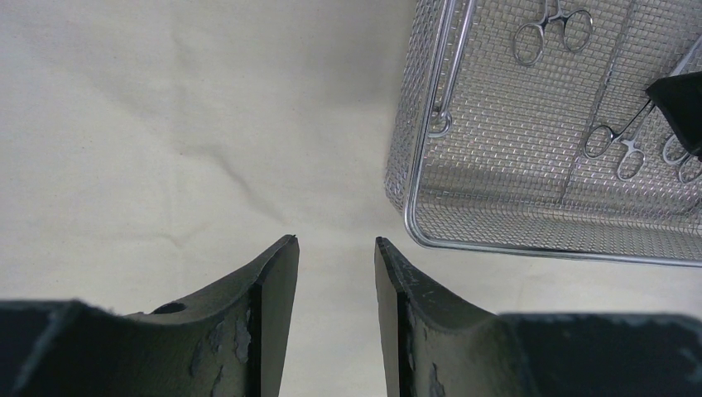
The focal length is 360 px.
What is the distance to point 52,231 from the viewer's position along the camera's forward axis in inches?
9.44

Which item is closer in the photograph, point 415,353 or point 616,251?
point 415,353

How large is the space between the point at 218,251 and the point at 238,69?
0.130m

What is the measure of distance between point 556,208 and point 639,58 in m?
0.130

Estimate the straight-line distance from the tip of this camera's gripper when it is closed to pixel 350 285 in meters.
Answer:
0.156

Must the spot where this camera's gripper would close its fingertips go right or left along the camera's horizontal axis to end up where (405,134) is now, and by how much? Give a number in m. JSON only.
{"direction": "right", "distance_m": 0.041}

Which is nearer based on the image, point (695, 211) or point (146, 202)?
point (146, 202)

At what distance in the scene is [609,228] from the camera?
30.6 centimetres

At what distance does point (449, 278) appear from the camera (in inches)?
12.26

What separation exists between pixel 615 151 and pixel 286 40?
0.280 metres

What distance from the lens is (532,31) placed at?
251 mm

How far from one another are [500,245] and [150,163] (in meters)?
0.237

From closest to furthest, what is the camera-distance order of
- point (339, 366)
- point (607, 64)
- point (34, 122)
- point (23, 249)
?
point (34, 122) → point (23, 249) → point (607, 64) → point (339, 366)

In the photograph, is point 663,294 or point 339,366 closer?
point 339,366

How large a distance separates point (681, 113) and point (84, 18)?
393 mm

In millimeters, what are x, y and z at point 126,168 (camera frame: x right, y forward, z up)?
(-148, 234, 22)

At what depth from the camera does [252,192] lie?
0.254 metres

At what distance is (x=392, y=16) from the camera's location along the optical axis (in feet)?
0.764

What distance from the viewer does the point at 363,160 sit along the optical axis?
26.1 cm

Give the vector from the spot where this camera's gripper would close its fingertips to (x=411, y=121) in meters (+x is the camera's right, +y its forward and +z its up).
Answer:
(0.042, 0.061, 0.064)

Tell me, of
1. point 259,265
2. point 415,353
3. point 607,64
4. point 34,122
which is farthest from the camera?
point 607,64

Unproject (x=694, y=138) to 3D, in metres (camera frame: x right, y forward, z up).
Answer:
(0.232, 0.238, 0.042)

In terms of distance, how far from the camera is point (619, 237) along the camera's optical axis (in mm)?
287

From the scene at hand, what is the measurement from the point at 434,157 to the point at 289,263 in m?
0.177

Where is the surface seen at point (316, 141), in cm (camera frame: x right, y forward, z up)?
(-2.3, 25.0, 4.2)

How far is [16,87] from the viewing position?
0.685ft

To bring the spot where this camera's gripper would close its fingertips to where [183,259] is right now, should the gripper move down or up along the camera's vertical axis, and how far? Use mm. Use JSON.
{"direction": "down", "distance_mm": 26}
